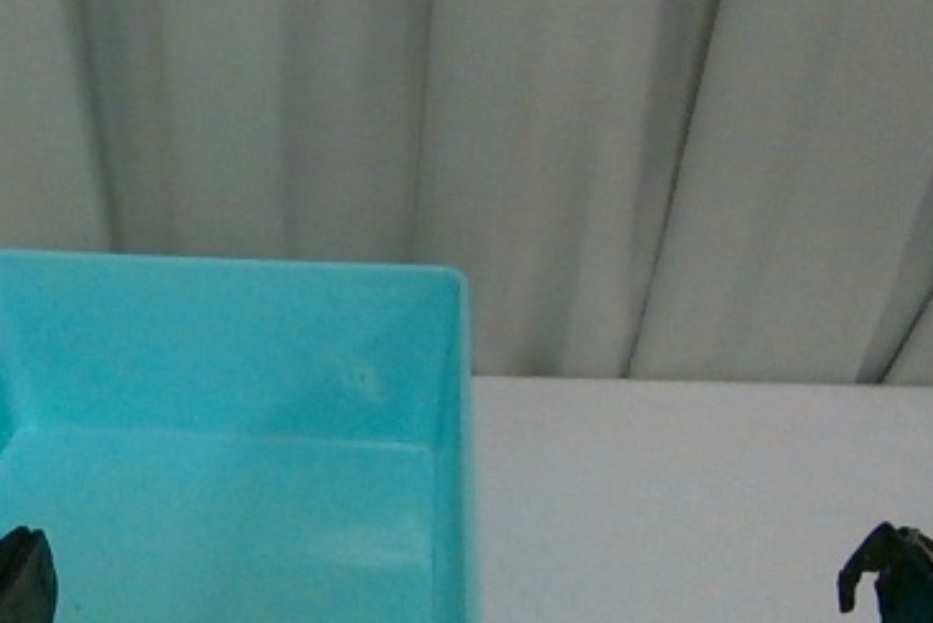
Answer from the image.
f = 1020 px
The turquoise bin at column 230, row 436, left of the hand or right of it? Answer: For the turquoise bin at column 230, row 436, it's left.
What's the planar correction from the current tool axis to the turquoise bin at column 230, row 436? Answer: Move 2.9 in to the left and 9.7 in down.
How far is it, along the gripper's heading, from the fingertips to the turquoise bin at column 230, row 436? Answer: Roughly 13.8 in ahead of the tips.
